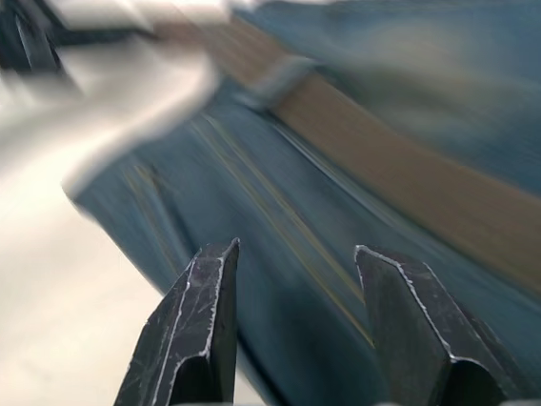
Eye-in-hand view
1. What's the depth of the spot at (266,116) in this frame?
170 millimetres.
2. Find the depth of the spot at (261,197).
141 millimetres.
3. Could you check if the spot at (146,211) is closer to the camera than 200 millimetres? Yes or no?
Yes.
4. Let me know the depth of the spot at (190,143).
168 millimetres.
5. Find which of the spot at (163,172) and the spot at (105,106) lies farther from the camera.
The spot at (105,106).
